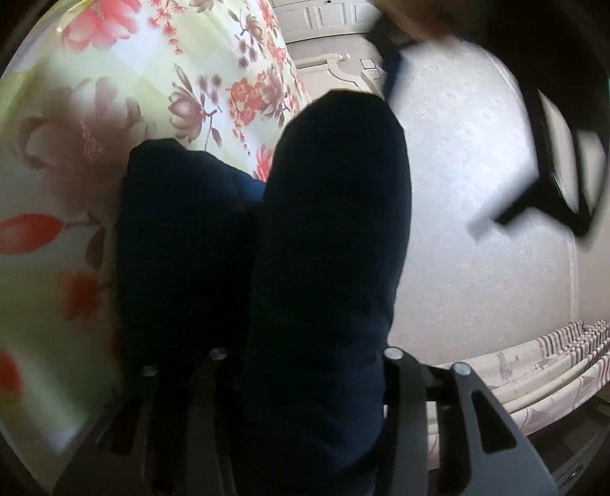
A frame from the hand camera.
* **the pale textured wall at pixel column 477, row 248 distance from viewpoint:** 116.3 cm
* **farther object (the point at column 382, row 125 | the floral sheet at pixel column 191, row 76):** the floral sheet at pixel column 191, row 76
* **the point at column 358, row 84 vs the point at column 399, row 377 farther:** the point at column 358, row 84
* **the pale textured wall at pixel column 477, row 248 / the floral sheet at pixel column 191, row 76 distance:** 154.7 cm
